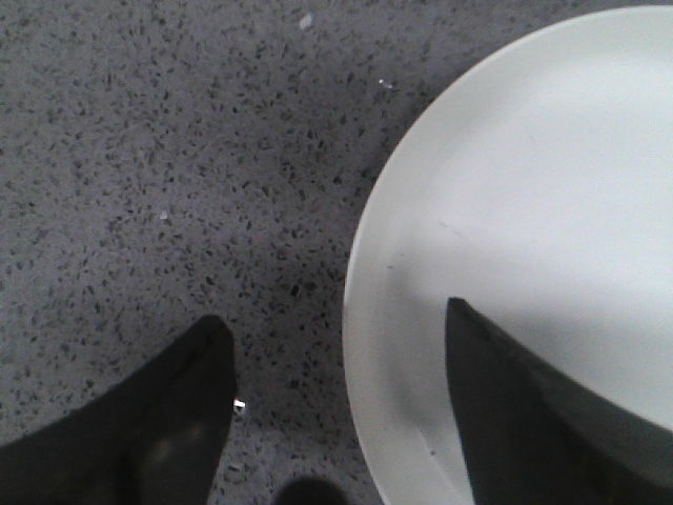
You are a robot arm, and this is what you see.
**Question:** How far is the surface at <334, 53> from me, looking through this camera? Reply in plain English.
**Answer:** The camera's distance to the surface at <334, 53> comes out to 17.0 cm.

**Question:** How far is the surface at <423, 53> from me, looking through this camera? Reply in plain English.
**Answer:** The camera's distance to the surface at <423, 53> comes out to 16.9 cm.

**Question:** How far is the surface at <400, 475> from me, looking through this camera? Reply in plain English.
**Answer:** The camera's distance to the surface at <400, 475> comes out to 14.1 cm.

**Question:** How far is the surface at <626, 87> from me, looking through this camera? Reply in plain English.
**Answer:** The camera's distance to the surface at <626, 87> comes out to 16.0 cm.

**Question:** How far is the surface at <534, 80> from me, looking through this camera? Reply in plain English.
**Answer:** The camera's distance to the surface at <534, 80> comes out to 15.5 cm.

